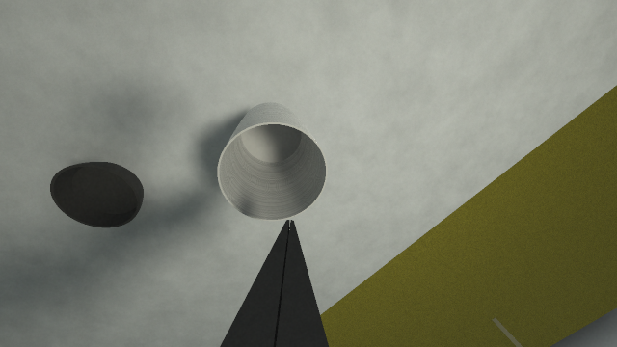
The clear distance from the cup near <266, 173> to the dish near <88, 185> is 150 mm.
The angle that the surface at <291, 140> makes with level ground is 0 deg.
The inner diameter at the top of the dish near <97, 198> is 92 mm.
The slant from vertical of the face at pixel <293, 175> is 1 deg.
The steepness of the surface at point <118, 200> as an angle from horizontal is 0 deg.
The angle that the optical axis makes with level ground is 63 deg.
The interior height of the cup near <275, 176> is 143 mm.
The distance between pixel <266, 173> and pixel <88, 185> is 248 mm.
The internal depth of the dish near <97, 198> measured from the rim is 21 mm.
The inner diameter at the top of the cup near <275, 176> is 91 mm.
